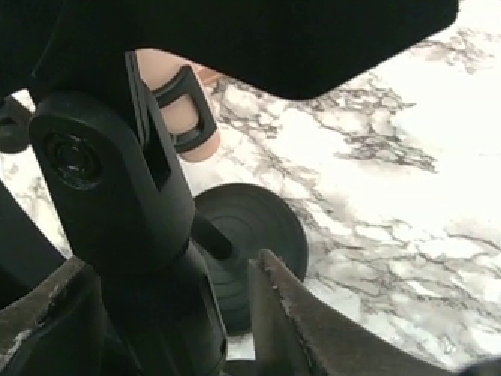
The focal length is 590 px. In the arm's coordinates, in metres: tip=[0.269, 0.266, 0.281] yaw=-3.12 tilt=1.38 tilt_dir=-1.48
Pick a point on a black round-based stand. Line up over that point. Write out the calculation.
Black round-based stand: at (249, 216)
Going straight down, the gripper lands at: (176, 264)
Error right in the image ≈ -0.050 m, after correcting for the viewing angle (in raw pixels, the point is right of the landing spot)
Error up in the image ≈ 0.130 m
Image right, in the arm's axes = (cos(yaw), sin(yaw)) = (cos(-3.12), sin(-3.12)) = (-1.000, -0.022)
Image up, in the arm's axes = (-sin(yaw), cos(yaw)) = (0.022, -1.000)
Move = error right × image right + error up × image up = -0.050 × (-1.000, -0.022) + 0.130 × (0.022, -1.000) = (0.053, -0.129) m
Target = tip + move = (0.269, 0.266) + (0.053, -0.129) = (0.322, 0.137) m
Length of the move = √(0.053² + (-0.129)²) = 0.139 m
Lined up to begin with (within 0.02 m)? 0.139 ≥ 0.02, so no
